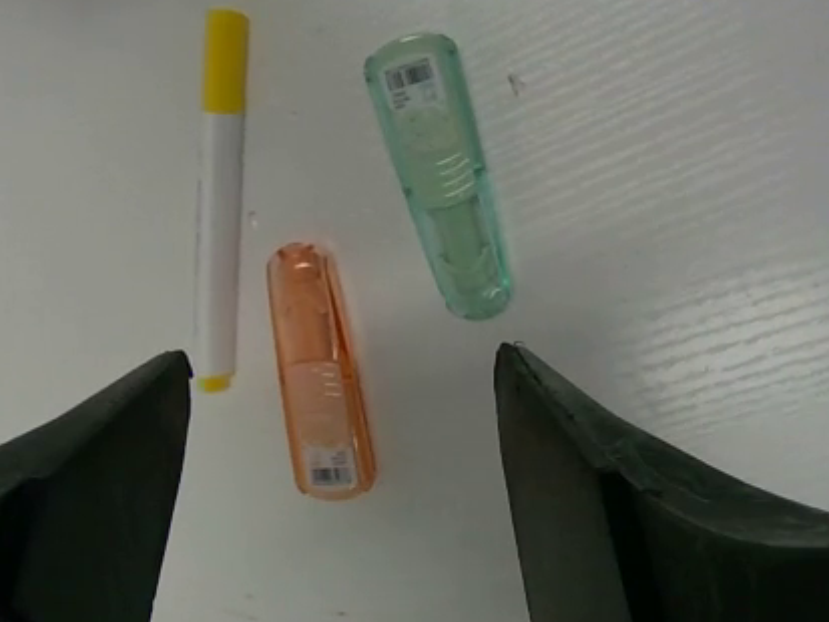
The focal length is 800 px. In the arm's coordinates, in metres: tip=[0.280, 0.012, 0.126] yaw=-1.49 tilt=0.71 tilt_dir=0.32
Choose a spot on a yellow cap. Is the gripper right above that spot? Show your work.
Yellow cap: at (229, 27)
Where the gripper would land: (420, 263)
Offset right in the image ≈ -0.056 m
Offset up in the image ≈ 0.073 m
Image right, in the arm's axes = (cos(yaw), sin(yaw)) = (cos(-1.49), sin(-1.49)) = (0.081, -0.997)
Image up, in the arm's axes = (-sin(yaw), cos(yaw)) = (0.997, 0.081)
Move = offset right × image right + offset up × image up = -0.056 × (0.081, -0.997) + 0.073 × (0.997, 0.081) = (0.068, 0.062) m
New position = tip + move = (0.280, 0.012) + (0.068, 0.062) = (0.348, 0.074) m
Distance to move = √(0.068² + 0.062²) = 0.092 m
Lined up (within 0.02 m)? 0.092 ≥ 0.02, so no
